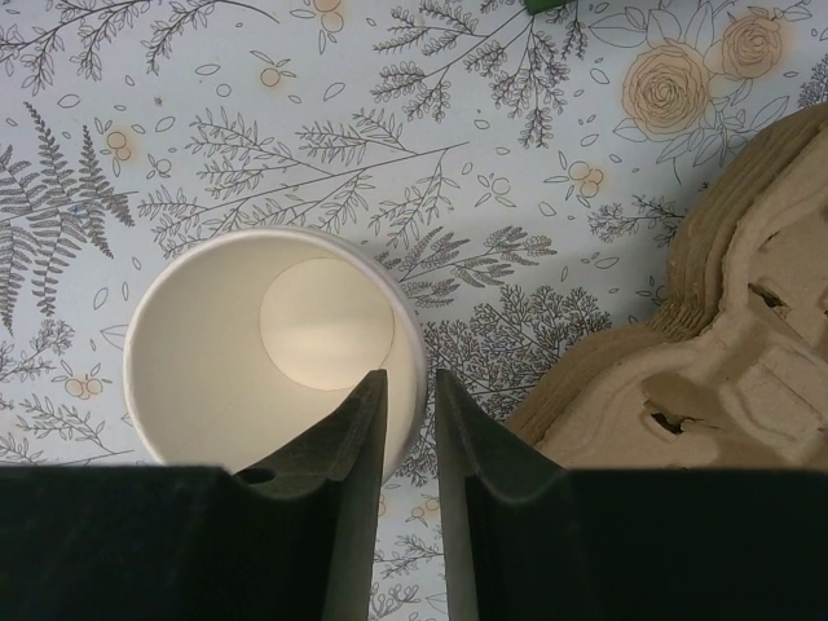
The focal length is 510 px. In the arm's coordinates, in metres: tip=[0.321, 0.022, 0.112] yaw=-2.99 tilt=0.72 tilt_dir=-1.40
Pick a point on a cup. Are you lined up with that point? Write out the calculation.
Cup: pixel (256, 330)
Where the gripper would land if lowered vertically: (409, 381)
Gap right in the image ≈ -0.071 m
Gap up in the image ≈ 0.002 m
Image right, in the arm's axes = (cos(yaw), sin(yaw)) = (cos(-2.99), sin(-2.99)) = (-0.989, -0.151)
Image up, in the arm's axes = (-sin(yaw), cos(yaw)) = (0.151, -0.989)
Move = gap right × image right + gap up × image up = -0.071 × (-0.989, -0.151) + 0.002 × (0.151, -0.989) = (0.071, 0.009) m
Target = tip + move = (0.321, 0.022) + (0.071, 0.009) = (0.392, 0.031) m
Distance to move = √(0.071² + 0.009²) = 0.072 m
Lined up (within 0.02 m)? 0.072 ≥ 0.02, so no
